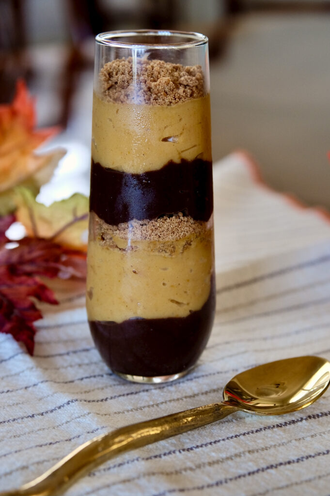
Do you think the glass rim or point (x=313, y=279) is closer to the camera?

glass rim

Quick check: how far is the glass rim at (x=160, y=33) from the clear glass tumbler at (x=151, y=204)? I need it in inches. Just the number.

3.3

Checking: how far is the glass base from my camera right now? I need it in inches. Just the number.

15.3

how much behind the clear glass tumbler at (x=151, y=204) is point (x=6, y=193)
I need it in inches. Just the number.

4.2

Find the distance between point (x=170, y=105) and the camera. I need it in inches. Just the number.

13.8

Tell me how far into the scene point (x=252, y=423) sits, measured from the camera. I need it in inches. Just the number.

14.1

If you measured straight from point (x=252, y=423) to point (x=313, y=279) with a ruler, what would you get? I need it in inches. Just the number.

4.9

